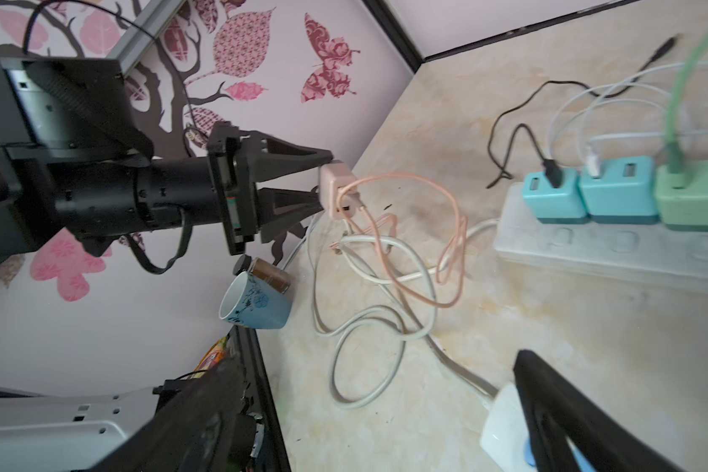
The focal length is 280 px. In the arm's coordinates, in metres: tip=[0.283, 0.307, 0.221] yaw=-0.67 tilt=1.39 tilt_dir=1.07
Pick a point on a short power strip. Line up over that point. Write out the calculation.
Short power strip: pixel (639, 256)
Going straight down, the gripper lands at: (566, 465)
Error right in the picture ≈ 0.107 m
Error up in the picture ≈ 0.094 m
Picture right, in the arm's axes = (cos(yaw), sin(yaw)) = (cos(-0.67), sin(-0.67)) = (0.784, -0.621)
Picture up, in the arm's axes = (-sin(yaw), cos(yaw)) = (0.621, 0.784)
Move = error right × picture right + error up × picture up = 0.107 × (0.784, -0.621) + 0.094 × (0.621, 0.784) = (0.142, 0.007) m
New position = tip + move = (0.283, 0.307) + (0.142, 0.007) = (0.425, 0.314) m
Length of the move = √(0.142² + 0.007²) = 0.142 m
Lined up to begin with (within 0.02 m)? 0.142 ≥ 0.02, so no
